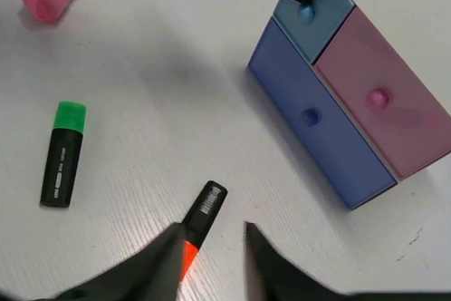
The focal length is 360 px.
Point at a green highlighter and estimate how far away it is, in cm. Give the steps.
Position in the image: (66, 140)
Endpoints: (48, 152), (79, 157)
Apparent size = √((79 − 48)² + (157 − 152)²) = 31 px
Physical size ≈ 2.7 cm
Distance from the camera = focal length × physical size ÷ apparent size = 360 × 2.7 ÷ 31 = 31.4 cm
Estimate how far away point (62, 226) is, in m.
0.31
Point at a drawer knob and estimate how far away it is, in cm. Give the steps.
Position in the image: (378, 98)
Endpoints: (369, 108), (385, 91)
Apparent size = √((385 − 369)² + (108 − 91)²) = 23 px
Physical size ≈ 2.0 cm
Distance from the camera = focal length × physical size ÷ apparent size = 360 × 2.0 ÷ 23 = 31.3 cm
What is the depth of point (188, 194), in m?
0.36
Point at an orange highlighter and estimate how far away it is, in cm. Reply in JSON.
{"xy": [198, 220], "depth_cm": 33.4}
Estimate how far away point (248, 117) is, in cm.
42.7
